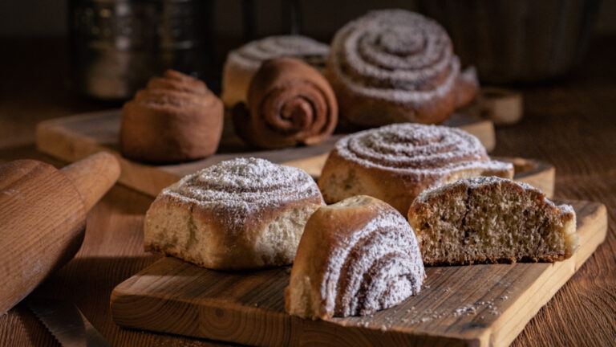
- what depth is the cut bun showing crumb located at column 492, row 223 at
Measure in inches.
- 23.0 inches, roughly.
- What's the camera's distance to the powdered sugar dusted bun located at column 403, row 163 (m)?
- Looks like 0.643 metres.
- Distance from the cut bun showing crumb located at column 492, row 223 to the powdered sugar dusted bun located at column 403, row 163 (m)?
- They're about 0.076 metres apart.
